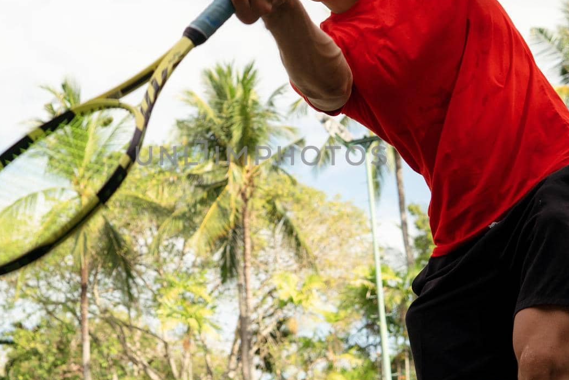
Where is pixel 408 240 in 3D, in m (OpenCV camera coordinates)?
(4.27, 1.74, 28.12)

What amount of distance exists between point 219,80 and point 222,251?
5.96 meters

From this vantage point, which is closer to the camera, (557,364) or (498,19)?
(557,364)

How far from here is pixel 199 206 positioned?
88.8ft

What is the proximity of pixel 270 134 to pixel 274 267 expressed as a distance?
745cm

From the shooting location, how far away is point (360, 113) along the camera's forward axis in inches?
94.7

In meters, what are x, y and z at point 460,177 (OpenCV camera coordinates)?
(0.46, -0.03, 2.10)

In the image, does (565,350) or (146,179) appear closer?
(565,350)

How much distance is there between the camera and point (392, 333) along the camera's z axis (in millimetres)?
29531

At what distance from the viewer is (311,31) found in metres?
2.02

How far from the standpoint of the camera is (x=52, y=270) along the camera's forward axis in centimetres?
3164

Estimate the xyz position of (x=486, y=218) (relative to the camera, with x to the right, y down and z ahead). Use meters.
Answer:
(0.52, 0.07, 2.09)

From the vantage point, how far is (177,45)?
6.69ft

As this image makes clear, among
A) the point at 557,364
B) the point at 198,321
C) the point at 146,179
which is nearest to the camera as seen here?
the point at 557,364

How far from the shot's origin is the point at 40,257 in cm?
214

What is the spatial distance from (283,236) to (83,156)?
2604 cm

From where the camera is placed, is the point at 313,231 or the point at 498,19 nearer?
the point at 498,19

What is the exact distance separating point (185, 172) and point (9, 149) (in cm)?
2507

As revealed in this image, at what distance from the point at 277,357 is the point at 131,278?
26.7 ft

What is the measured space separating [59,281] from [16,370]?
3.94 m

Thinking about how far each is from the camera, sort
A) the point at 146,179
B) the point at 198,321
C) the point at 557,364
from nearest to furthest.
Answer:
1. the point at 557,364
2. the point at 198,321
3. the point at 146,179

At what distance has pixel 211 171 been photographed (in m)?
26.9

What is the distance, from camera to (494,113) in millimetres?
2060
